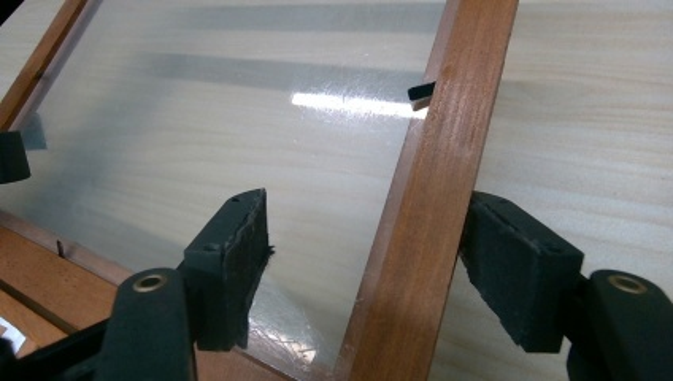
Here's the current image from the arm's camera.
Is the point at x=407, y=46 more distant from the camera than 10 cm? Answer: Yes.
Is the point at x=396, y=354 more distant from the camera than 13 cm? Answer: No.
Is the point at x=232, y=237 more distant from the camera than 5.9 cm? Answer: Yes.
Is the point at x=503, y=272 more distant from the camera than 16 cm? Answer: No.
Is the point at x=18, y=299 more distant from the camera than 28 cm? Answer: No.
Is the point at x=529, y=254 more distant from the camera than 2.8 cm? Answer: Yes.
